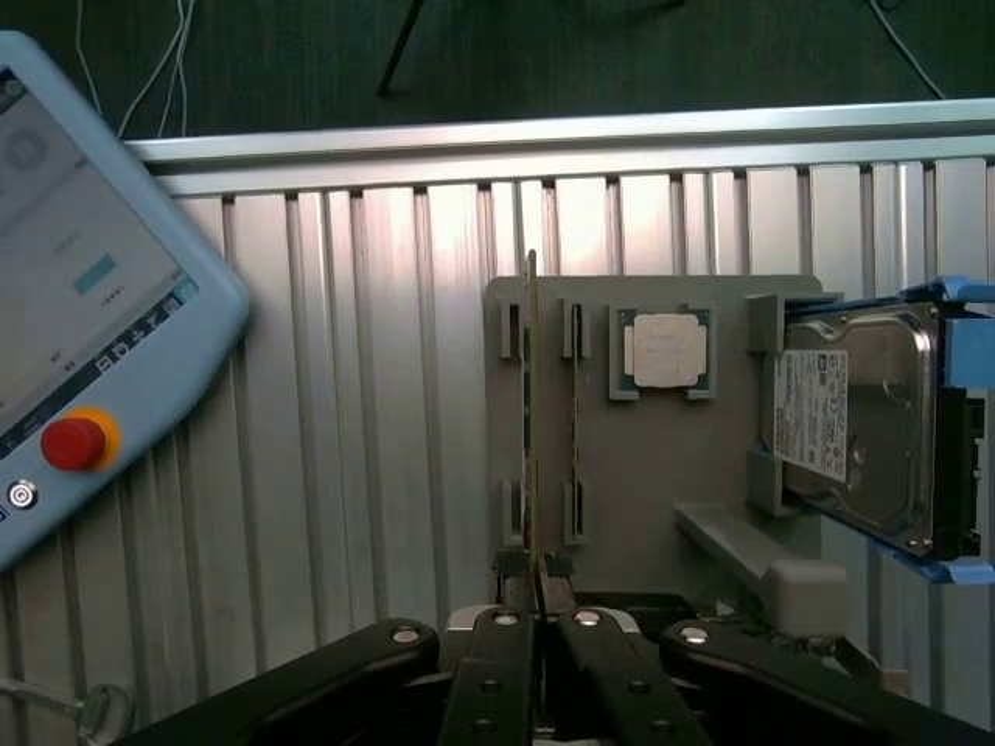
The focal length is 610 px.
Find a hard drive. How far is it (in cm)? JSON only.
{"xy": [876, 443], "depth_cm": 25.8}
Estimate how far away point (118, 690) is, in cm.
38.7
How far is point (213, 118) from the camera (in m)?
1.207
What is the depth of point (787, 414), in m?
0.335
